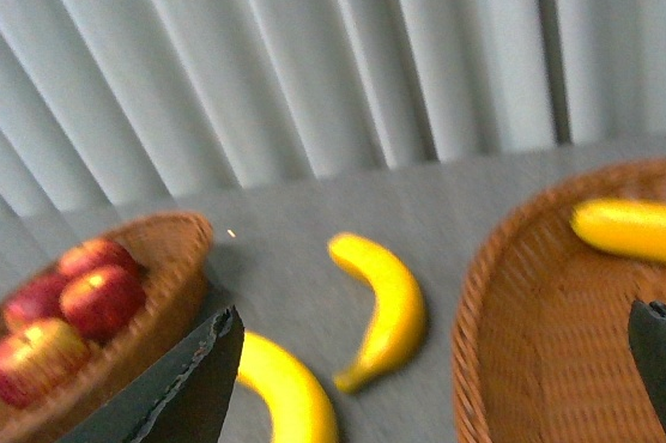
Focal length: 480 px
### Is it false that the apple at (43, 353) sits left of the photo's centre?
no

### If the apple at (43, 353) swapped spots with whatever lies at the centre of the frame, would the centre item head right or left?
left

